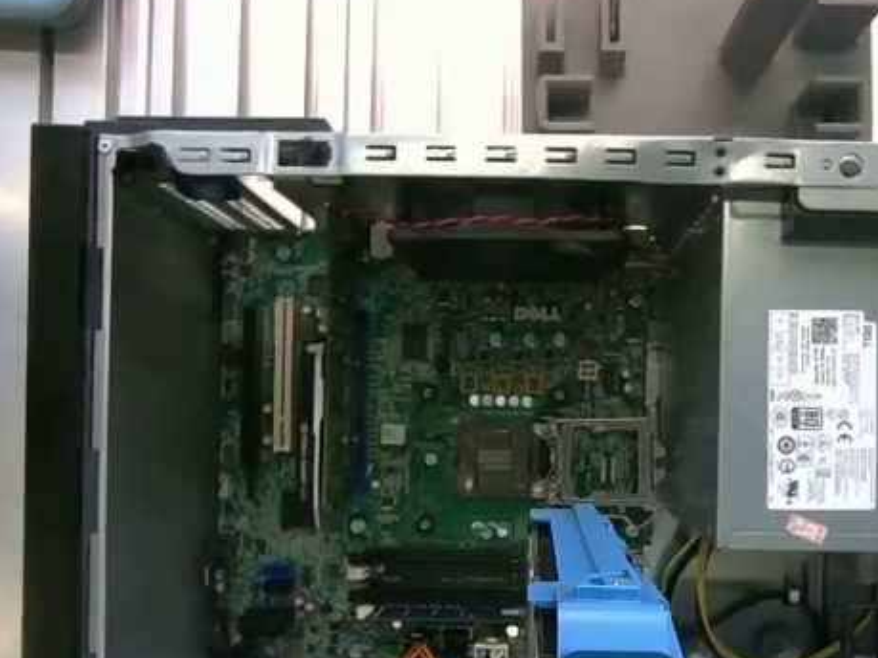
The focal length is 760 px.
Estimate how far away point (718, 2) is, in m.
0.446
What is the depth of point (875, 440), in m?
0.294
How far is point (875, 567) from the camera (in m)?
0.356
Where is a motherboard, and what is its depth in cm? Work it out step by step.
Pixel: (410, 410)
Edge pixels: (221, 444), (653, 453)
Apparent size = √((653 − 221)² + (453 − 444)²) = 432 px
True size ≈ 24.5 cm
Depth = focal length × true size ÷ apparent size = 760 × 24.5 ÷ 432 = 43.1 cm
